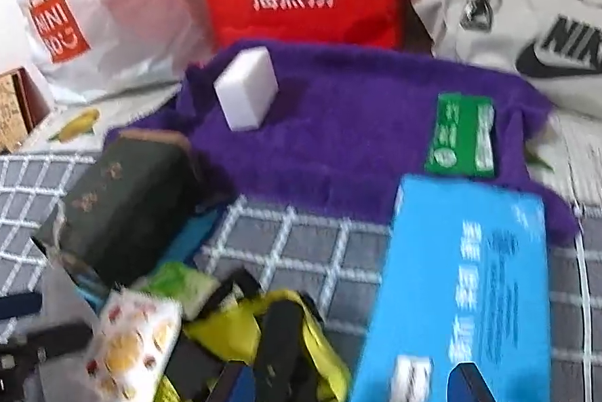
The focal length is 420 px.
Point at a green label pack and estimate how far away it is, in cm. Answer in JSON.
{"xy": [465, 135], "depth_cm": 34.4}
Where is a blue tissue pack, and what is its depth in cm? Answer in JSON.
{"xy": [458, 318], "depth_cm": 18.3}
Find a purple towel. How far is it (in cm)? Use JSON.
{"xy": [343, 128], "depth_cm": 36.7}
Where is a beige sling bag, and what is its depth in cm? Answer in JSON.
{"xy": [573, 53], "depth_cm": 33.6}
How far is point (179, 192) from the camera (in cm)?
29.0
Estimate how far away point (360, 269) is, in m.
0.28
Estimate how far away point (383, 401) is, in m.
0.17
